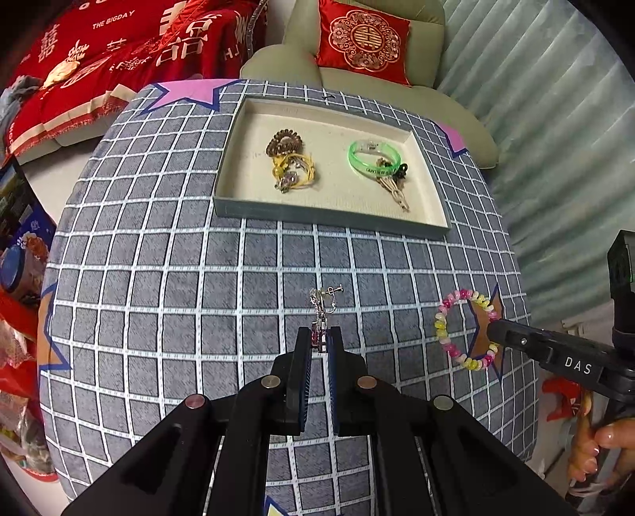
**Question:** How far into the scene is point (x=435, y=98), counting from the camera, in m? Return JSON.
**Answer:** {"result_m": 0.796}

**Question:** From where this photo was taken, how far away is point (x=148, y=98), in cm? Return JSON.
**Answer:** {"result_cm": 28.7}

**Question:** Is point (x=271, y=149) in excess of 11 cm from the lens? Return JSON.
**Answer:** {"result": true}

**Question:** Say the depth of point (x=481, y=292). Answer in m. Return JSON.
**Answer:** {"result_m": 0.312}

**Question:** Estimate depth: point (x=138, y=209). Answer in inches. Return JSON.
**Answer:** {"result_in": 8.7}

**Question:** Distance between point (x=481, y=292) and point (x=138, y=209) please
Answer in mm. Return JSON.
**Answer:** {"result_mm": 474}

